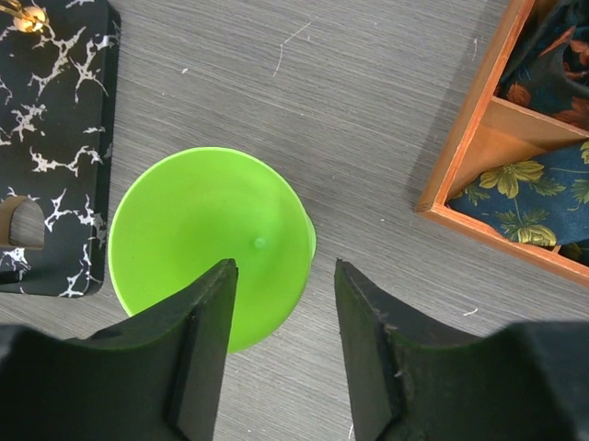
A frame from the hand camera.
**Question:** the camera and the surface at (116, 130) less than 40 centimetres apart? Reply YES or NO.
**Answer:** YES.

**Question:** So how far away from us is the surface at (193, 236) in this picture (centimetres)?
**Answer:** Roughly 17.6 centimetres.

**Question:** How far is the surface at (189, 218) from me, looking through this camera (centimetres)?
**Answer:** 17.0 centimetres, roughly.

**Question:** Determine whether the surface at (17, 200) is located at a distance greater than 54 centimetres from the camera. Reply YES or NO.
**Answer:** NO.

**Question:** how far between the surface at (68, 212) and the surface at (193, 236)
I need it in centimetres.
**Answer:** Estimated: 19.2 centimetres.

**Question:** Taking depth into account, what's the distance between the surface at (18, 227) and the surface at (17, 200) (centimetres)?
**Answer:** Around 2.7 centimetres, point to point.

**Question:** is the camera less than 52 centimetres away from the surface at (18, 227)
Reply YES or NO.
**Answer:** YES.

